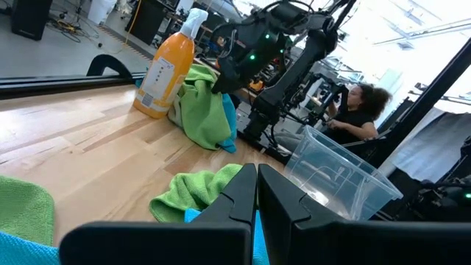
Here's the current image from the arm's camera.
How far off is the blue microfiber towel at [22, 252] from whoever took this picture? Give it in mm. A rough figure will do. 172
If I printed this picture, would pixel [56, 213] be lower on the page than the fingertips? yes
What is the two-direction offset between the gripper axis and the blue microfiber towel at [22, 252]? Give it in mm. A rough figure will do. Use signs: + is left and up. [+166, -84]
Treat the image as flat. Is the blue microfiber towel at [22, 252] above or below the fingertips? below
